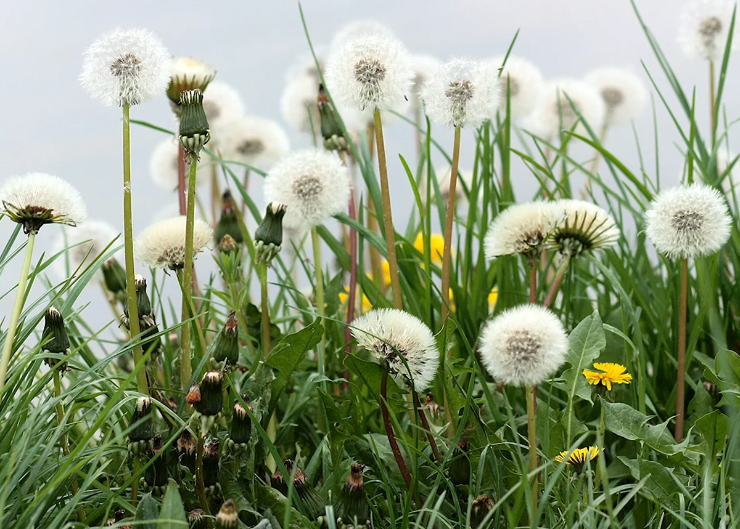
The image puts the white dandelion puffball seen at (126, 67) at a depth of 640 mm.
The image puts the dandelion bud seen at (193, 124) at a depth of 629 mm.
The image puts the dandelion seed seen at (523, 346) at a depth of 560 mm.
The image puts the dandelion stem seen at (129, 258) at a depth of 623 mm.
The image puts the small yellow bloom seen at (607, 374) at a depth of 689 mm.
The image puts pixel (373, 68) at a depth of 668 mm.
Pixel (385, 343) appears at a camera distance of 594 mm.
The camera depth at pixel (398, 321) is 597 mm.
